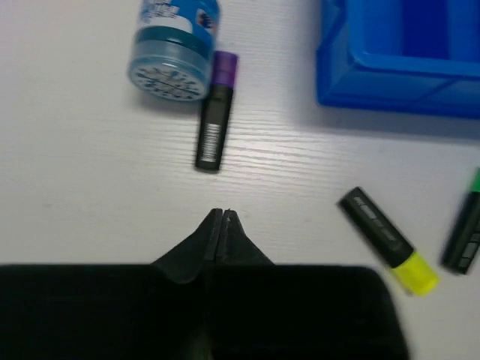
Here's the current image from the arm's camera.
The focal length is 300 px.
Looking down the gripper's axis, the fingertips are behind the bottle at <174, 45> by 12.2cm.
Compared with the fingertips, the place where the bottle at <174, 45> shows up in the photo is higher.
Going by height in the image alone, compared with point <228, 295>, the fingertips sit higher.
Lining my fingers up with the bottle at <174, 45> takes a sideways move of 3.7cm to the left.
